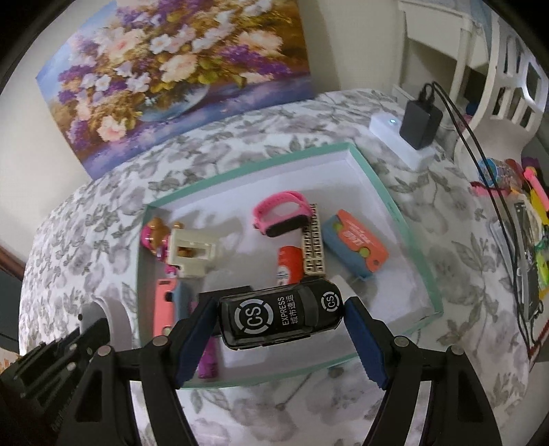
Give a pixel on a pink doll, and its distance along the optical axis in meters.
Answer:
(154, 235), 0.216 meters

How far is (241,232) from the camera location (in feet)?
0.785

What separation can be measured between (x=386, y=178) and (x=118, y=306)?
32.5cm

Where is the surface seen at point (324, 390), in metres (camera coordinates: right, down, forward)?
(0.042, 0.136, 0.156)

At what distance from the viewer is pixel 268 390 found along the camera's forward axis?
0.535ft

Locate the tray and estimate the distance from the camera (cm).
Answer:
(381, 192), 21.5 cm

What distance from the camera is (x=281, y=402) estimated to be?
0.511 ft

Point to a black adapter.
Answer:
[420, 124]

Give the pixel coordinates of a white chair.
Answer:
[508,86]

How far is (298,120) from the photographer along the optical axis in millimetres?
330

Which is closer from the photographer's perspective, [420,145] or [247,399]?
[247,399]

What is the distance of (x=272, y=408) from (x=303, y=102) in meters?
0.493

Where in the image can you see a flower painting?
(172, 69)

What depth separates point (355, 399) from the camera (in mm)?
146

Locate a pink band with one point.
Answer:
[281, 218]

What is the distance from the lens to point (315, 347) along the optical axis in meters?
0.175

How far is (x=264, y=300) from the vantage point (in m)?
0.102

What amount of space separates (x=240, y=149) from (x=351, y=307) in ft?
0.967

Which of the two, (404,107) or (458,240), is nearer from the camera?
(458,240)

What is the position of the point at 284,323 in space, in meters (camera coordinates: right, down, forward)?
(0.003, 0.040, 0.098)

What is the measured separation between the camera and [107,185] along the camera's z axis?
1.175ft

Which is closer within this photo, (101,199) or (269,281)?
(269,281)

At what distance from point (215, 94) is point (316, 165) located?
0.262m
